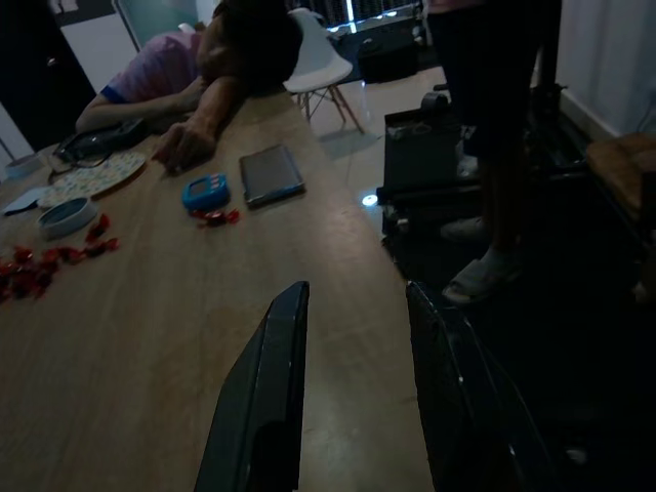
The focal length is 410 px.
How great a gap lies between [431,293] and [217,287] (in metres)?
0.295

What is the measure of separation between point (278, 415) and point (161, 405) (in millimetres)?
244

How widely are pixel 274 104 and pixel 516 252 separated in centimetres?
75.0

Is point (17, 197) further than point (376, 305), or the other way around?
point (17, 197)

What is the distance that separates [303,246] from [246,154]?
11.68 inches

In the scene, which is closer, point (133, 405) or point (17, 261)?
point (133, 405)

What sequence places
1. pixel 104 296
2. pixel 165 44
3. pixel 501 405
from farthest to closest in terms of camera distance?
pixel 165 44, pixel 104 296, pixel 501 405

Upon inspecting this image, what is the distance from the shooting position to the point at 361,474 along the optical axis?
0.202 metres

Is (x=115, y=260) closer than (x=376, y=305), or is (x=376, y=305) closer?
(x=376, y=305)

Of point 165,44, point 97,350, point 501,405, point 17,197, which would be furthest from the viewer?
point 165,44

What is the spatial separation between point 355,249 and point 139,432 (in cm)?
20.6

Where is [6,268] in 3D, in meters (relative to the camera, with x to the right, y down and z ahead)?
(-0.398, 0.026, 0.498)

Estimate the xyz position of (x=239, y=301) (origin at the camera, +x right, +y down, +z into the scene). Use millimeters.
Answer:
(-76, 45, 340)

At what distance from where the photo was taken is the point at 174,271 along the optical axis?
1.333 ft

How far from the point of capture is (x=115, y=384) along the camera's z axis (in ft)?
0.982

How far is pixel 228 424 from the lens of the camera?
2.65 inches

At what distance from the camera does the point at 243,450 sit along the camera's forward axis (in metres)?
0.062

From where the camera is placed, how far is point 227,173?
0.581 meters

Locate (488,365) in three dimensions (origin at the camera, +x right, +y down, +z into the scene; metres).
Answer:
(0.028, 0.022, 0.075)

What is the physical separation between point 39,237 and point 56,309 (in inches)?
8.96

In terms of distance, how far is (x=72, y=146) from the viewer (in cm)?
83.7

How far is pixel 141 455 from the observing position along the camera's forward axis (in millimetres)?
245

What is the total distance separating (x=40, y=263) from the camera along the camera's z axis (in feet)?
1.559
